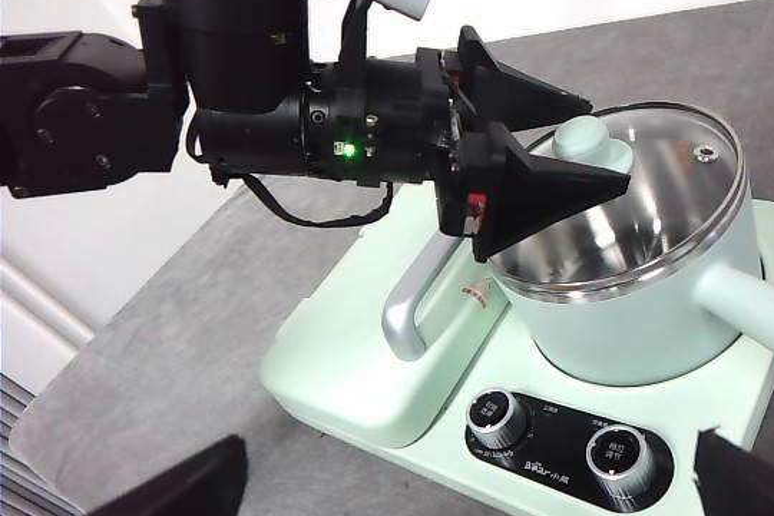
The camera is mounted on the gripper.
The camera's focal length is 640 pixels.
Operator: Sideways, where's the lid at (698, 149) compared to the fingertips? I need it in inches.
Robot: Right: 5.1 inches
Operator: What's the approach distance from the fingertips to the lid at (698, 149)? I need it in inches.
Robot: 10.8 inches
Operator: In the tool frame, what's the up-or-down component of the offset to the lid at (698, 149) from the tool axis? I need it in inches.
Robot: Up: 0.7 inches
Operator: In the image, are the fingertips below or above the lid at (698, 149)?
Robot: Below
